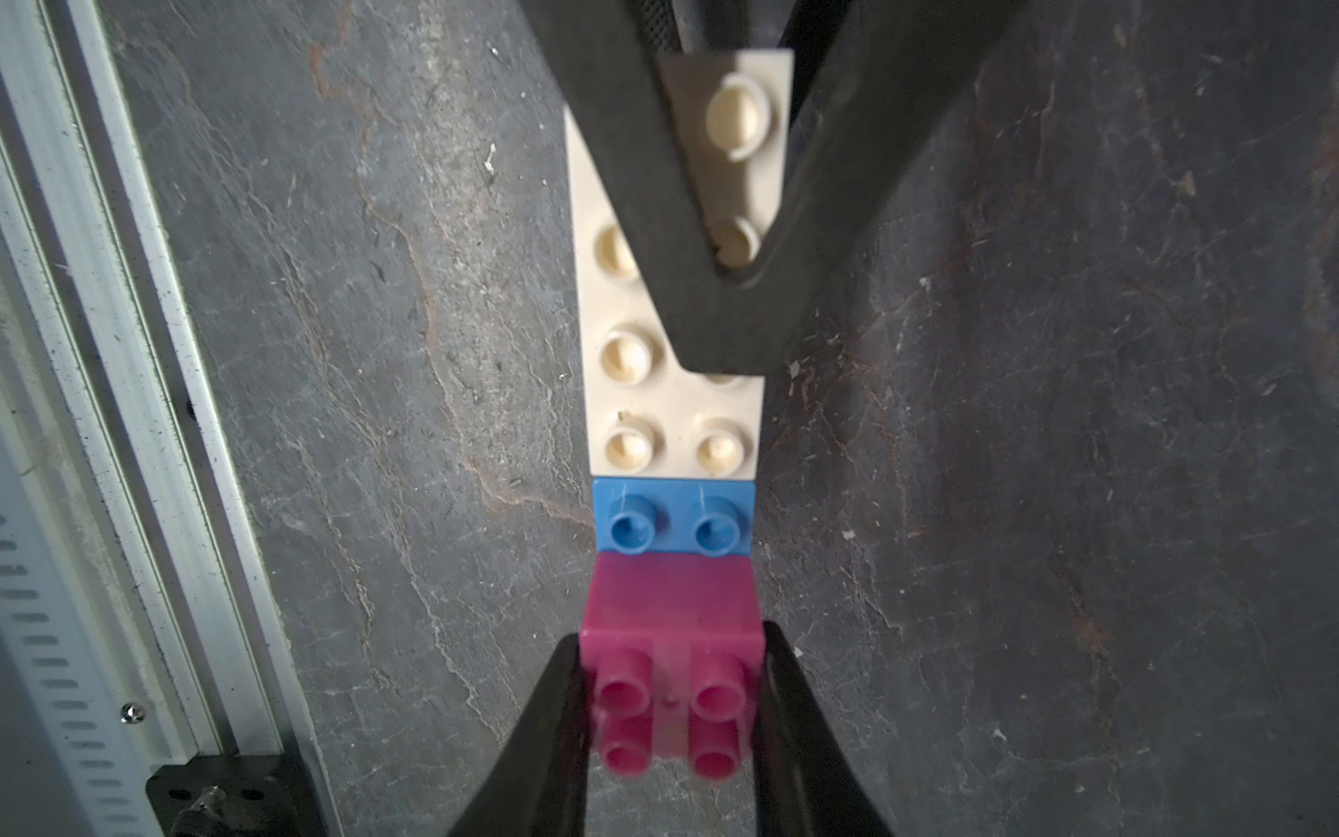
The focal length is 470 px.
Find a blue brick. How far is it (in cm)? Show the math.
Pixel: (653, 515)
Opposite edges: (595, 515), (752, 518)
Size in pixels = √((752 − 595)² + (518 − 515)²) = 157 px
Physical size ≈ 3.2 cm
Distance = focal length × physical size / size in pixels = 470 × 3.2 / 157 = 9.6 cm
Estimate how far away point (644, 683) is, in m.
0.08
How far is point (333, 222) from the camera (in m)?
0.16
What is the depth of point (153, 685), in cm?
20.6
